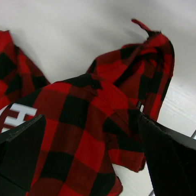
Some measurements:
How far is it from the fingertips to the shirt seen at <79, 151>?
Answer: Approximately 79 millimetres
